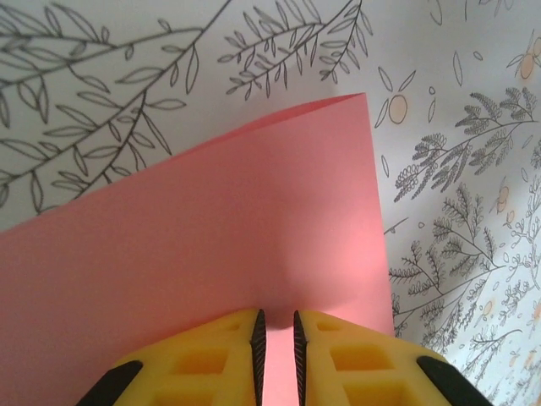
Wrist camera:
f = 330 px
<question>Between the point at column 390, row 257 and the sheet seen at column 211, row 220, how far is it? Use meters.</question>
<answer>approx. 0.077m</answer>
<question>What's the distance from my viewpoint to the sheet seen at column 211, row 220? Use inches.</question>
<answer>approx. 3.0in</answer>
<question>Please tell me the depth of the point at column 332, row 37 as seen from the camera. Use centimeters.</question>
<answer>approx. 8.6cm</answer>
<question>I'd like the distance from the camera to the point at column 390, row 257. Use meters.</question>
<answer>approx. 0.123m</answer>
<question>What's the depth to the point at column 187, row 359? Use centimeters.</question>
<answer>approx. 6.9cm</answer>
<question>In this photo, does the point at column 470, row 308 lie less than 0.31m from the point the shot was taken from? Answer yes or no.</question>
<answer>yes</answer>
